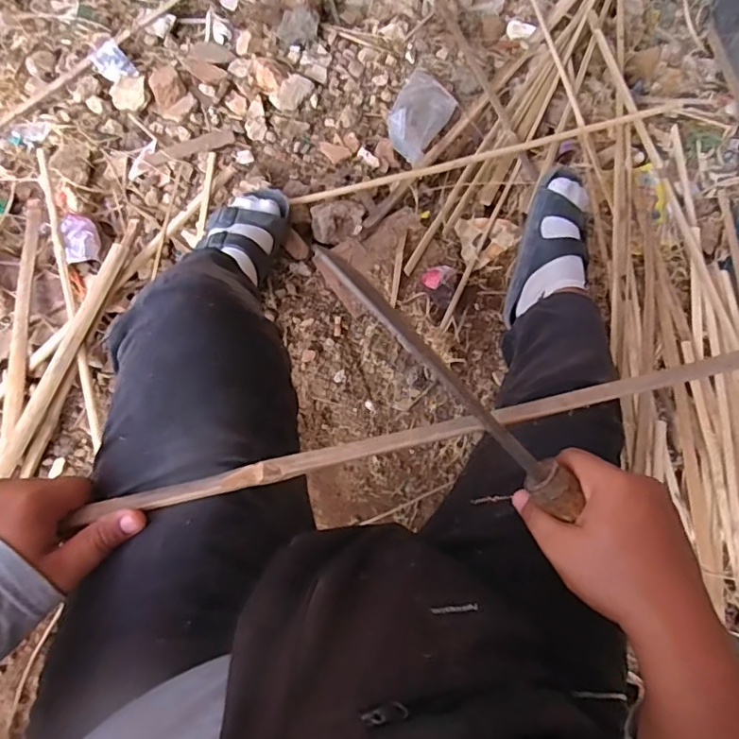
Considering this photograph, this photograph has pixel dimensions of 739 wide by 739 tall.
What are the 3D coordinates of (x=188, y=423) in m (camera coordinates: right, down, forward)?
(-0.128, 0.038, 0.387)

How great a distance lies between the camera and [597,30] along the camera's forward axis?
108.1cm

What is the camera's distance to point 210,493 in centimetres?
38.7

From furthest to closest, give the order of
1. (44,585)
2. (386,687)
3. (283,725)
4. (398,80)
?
(398,80) → (44,585) → (386,687) → (283,725)

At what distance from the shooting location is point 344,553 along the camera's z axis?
387 mm

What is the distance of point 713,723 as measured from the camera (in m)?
0.289

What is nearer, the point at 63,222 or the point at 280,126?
the point at 63,222

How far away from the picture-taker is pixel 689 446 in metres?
0.777

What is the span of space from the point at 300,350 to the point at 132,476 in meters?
0.484

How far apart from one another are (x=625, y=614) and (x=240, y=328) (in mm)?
324

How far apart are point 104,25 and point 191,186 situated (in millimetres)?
447

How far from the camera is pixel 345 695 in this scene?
0.276 meters

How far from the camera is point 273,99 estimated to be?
1.031 metres

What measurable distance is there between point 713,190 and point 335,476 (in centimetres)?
80.8

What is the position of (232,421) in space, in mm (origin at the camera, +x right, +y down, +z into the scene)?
(-100, 38, 397)

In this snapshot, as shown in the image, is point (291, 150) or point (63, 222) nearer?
point (63, 222)

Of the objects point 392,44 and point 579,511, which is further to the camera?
point 392,44

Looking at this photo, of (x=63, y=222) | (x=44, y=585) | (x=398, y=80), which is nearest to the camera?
(x=44, y=585)

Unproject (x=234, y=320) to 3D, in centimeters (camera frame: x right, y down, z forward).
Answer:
(-10.4, -3.8, 42.3)

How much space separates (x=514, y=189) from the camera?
965 millimetres

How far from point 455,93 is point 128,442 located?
98.5cm

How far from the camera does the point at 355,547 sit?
1.304 feet

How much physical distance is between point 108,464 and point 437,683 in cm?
27.0
